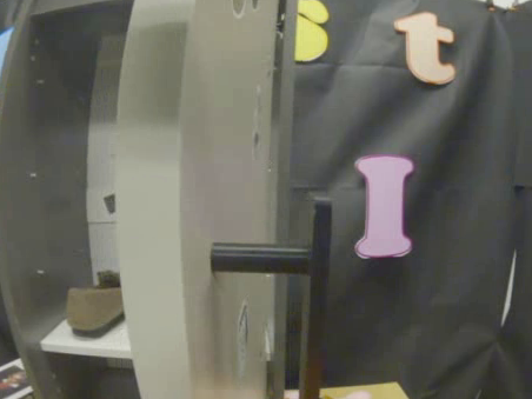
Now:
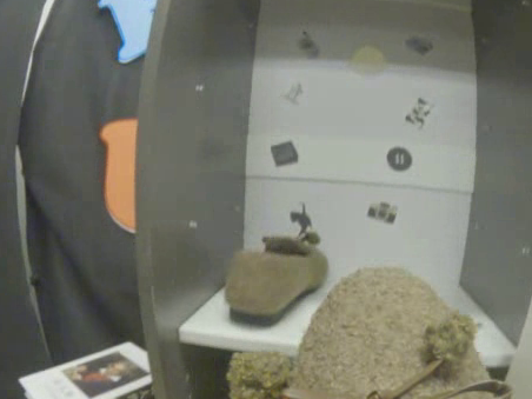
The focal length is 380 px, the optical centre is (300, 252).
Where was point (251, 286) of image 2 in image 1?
[79, 311]
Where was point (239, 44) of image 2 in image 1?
[70, 114]
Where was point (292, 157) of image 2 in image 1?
[113, 206]
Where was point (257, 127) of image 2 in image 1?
[93, 182]
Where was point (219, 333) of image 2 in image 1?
[67, 344]
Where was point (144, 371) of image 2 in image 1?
[29, 376]
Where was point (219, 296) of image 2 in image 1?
[66, 319]
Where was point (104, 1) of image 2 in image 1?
out of view
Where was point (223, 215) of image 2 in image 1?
[64, 258]
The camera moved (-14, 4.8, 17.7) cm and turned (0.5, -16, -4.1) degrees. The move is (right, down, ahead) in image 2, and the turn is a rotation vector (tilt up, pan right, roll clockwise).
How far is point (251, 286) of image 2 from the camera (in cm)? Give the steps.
Same point in image 1: (79, 311)
Lens distortion: too large to triangulate
Depth by eye ≈ 38.8 cm
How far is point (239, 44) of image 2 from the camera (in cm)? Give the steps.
Same point in image 1: (70, 114)
Lens distortion: too large to triangulate
Depth by eye ≈ 45.7 cm
